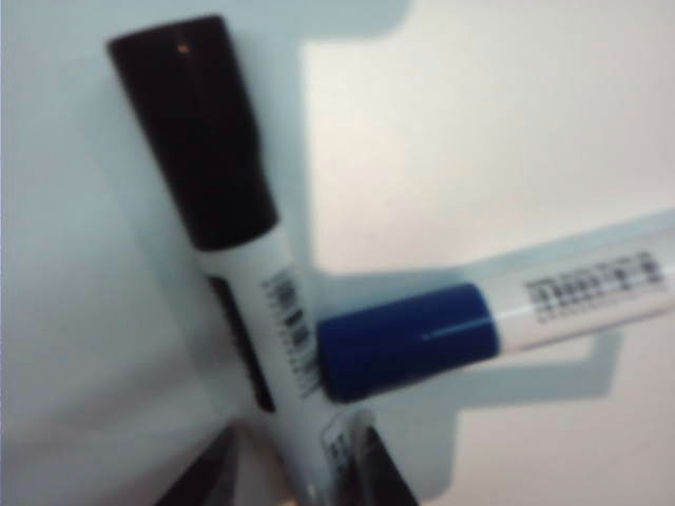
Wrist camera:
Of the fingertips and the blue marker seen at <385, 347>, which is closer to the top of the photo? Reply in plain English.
The blue marker seen at <385, 347> is closer to the top edge than the fingertips.
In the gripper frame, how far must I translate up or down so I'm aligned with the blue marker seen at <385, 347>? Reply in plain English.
Looks like 0.9 in up.
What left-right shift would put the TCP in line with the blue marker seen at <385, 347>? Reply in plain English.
I'd say 0.6 in to the right.
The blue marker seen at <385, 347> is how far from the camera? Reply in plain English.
Maybe 3.4 in.
